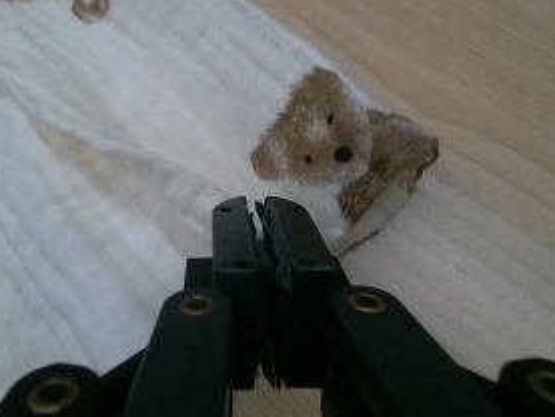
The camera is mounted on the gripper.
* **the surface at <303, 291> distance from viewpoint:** 7.4 cm
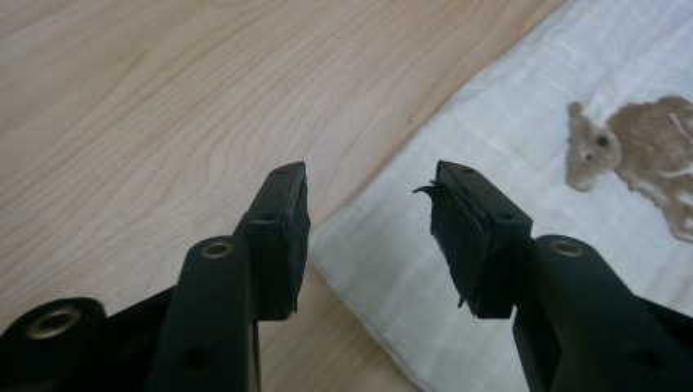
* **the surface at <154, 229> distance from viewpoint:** 14.7 cm
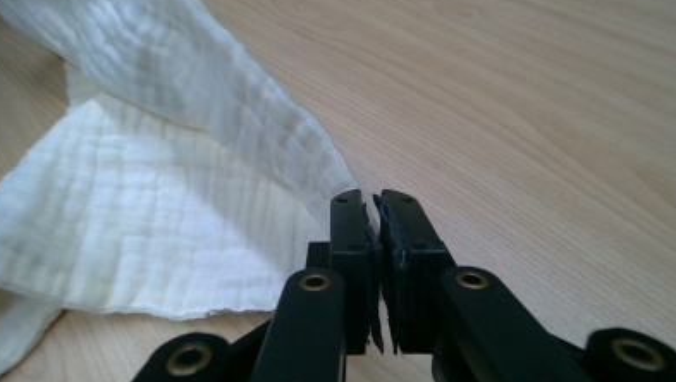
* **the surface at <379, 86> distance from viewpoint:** 22.1 cm
